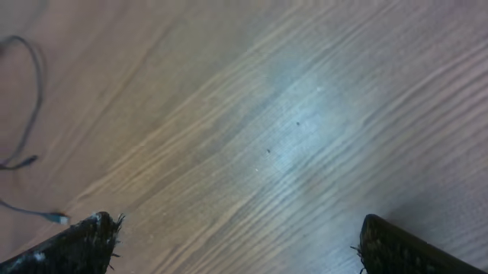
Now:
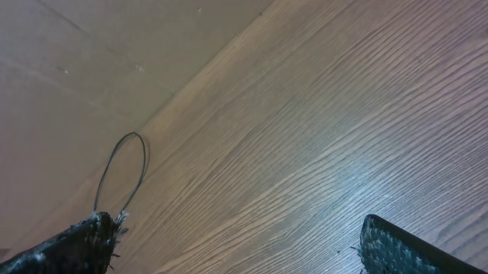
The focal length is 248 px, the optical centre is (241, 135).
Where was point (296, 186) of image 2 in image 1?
[224, 87]
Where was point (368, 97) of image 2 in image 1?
out of view
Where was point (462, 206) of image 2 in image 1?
[388, 93]
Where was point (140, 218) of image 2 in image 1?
[50, 142]
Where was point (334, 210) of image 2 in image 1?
[265, 110]
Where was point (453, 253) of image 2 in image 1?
[373, 139]
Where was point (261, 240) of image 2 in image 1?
[190, 149]
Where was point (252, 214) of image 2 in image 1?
[177, 123]
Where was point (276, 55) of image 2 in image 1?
out of view
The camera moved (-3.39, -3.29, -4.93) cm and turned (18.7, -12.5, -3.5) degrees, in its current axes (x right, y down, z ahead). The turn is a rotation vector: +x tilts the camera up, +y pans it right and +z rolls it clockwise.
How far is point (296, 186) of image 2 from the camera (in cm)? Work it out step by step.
In image 1: (224, 87)
Lens distortion: small
With the camera's turn undone = (224, 87) rotated by (-18.7, 12.5, 3.5) degrees = (279, 170)
Shift in x = 279 - 296 = -17 px
Pixels from centre = 279 - 241 = 38 px
Depth = (focal length × move right - pixels from centre × move ahead) / shift = (248 × (-3.39) - 38 × (-4.93)) / (-17) = (-840.72 - (-187.34)) / (-17) = -653.38 / (-17) = 38.4 cm
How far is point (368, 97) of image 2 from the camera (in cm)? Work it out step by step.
In image 1: out of view, so can't triangulate
Depth by eye ≈ 38.1 cm
